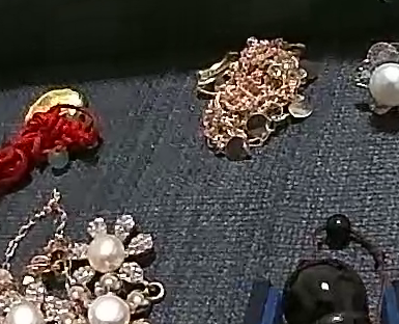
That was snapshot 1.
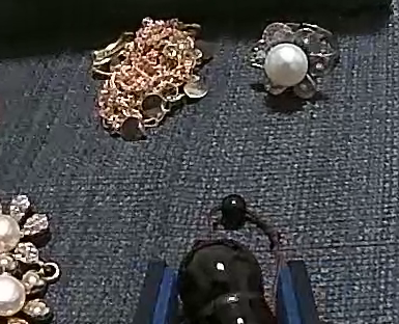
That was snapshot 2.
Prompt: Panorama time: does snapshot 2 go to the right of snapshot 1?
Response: yes

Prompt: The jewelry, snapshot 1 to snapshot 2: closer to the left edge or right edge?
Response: left edge

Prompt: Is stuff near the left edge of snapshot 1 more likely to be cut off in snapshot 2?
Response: yes

